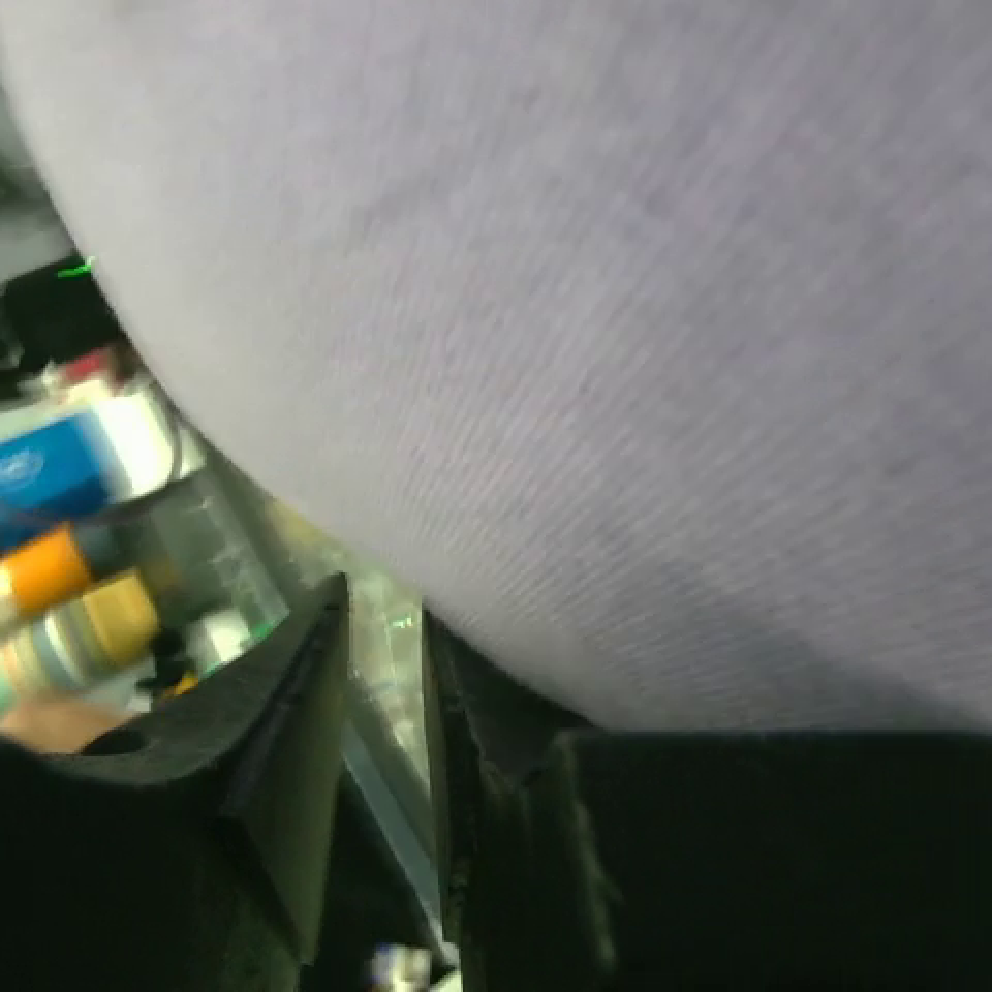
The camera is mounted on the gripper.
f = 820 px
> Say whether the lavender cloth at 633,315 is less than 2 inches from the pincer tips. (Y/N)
N
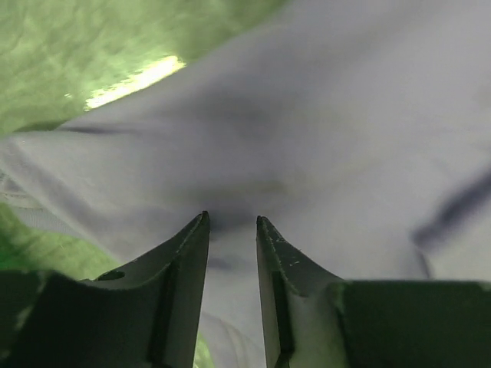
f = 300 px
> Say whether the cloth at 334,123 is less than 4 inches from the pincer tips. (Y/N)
Y
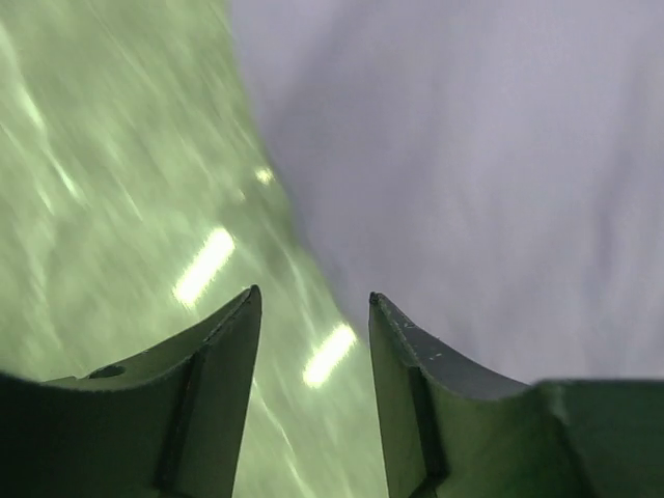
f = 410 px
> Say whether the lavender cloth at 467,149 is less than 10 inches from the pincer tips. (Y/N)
Y
